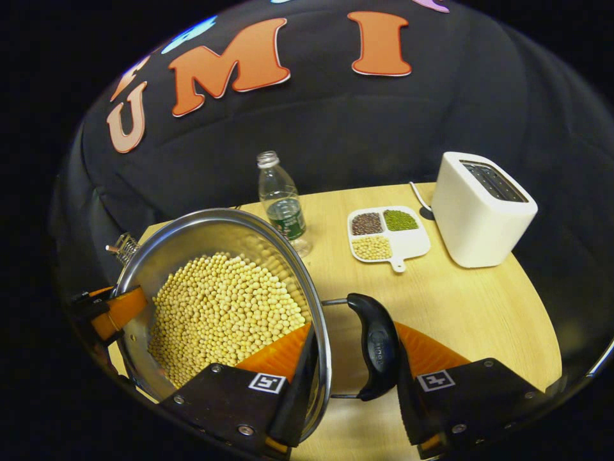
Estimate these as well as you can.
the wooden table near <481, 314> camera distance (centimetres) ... 19.5
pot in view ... Yes
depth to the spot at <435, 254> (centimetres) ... 29.1
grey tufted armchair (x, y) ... Not in frame
